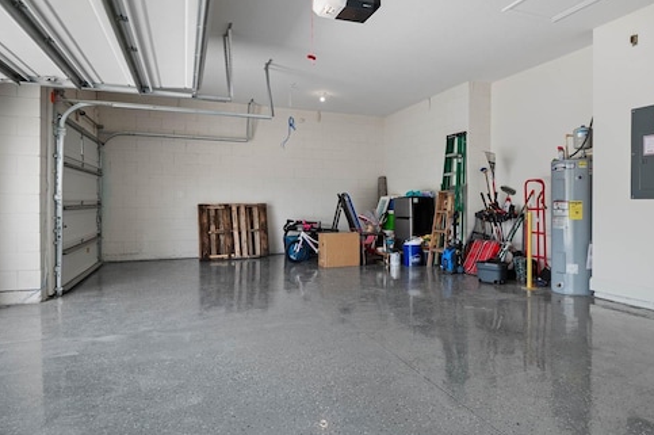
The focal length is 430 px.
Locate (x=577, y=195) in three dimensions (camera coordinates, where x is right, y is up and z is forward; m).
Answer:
(2.92, 0.25, 4.74)

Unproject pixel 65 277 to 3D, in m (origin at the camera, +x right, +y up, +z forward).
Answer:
(-3.29, -0.76, 5.78)

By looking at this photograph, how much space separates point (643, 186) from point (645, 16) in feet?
5.58

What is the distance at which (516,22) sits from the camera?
454cm

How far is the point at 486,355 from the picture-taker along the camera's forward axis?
114 inches

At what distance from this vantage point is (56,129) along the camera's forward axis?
17.1 ft

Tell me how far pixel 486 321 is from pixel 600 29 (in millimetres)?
3518

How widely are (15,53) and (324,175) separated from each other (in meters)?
6.40

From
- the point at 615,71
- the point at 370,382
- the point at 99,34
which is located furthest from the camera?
the point at 615,71

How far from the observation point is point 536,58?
224 inches

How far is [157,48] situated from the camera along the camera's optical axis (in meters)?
3.58

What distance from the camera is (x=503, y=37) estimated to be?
16.3ft

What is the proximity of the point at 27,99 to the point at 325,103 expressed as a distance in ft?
16.6

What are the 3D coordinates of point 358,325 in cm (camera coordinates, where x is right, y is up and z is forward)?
(28, -94, 372)

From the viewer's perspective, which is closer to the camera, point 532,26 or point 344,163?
point 532,26

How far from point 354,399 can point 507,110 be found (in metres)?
5.73

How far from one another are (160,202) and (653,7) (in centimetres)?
803

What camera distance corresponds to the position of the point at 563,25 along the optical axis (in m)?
4.54

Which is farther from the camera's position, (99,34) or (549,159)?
(549,159)

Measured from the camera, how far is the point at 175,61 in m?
3.88

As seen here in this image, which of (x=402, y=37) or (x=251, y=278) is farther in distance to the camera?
(x=251, y=278)

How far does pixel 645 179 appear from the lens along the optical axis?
4025 mm

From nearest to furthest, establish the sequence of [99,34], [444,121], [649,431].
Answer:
[649,431]
[99,34]
[444,121]
